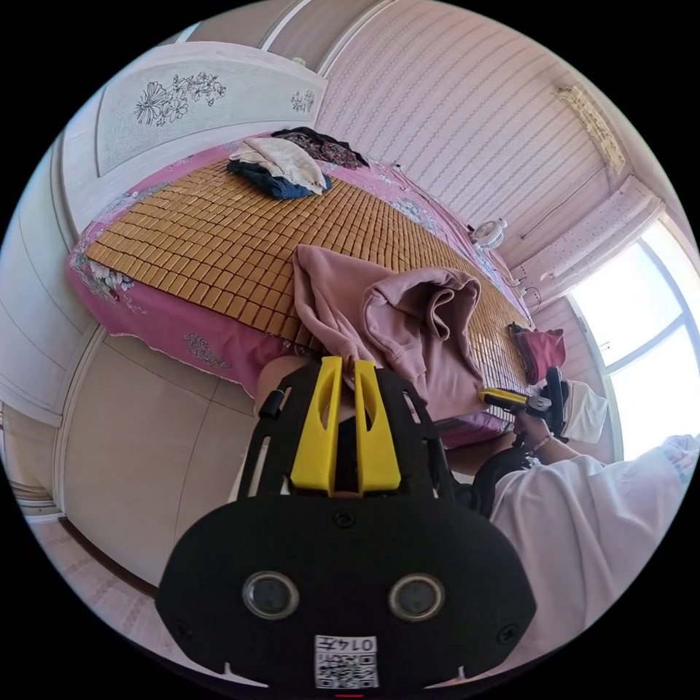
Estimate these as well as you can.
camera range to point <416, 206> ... 0.89 m
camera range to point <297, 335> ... 0.29 m
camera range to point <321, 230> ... 0.41 m
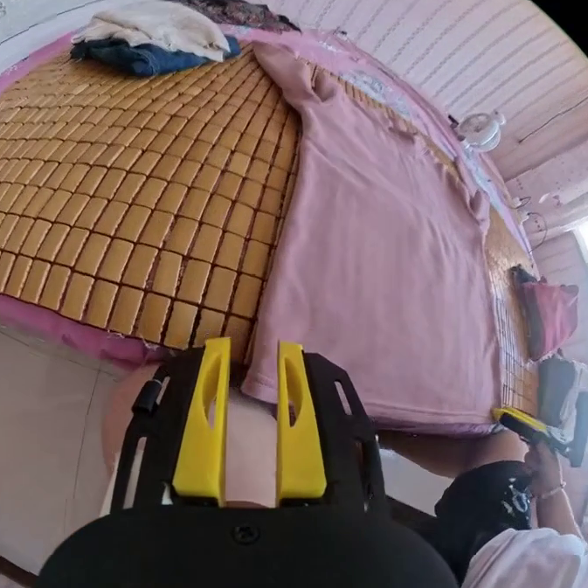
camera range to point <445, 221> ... 0.41 m
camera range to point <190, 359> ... 0.09 m
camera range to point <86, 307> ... 0.14 m
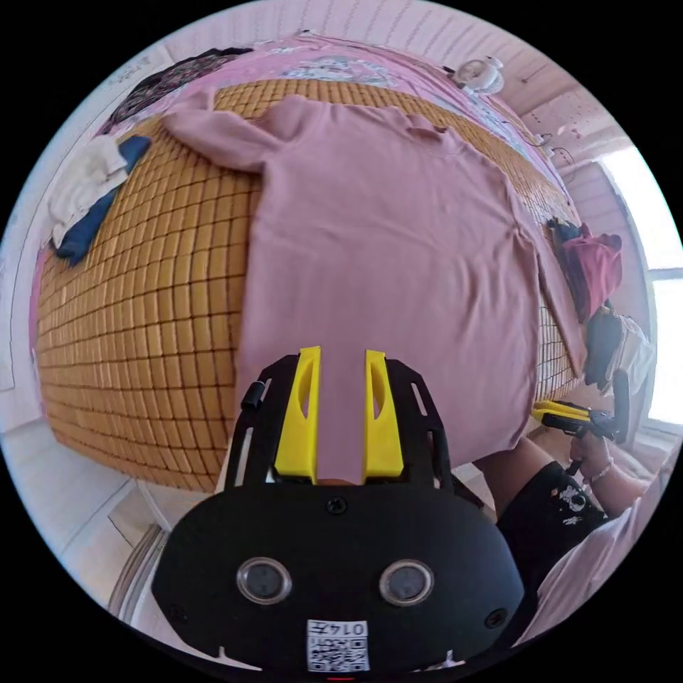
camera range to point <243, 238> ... 0.17 m
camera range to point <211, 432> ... 0.17 m
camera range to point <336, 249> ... 0.19 m
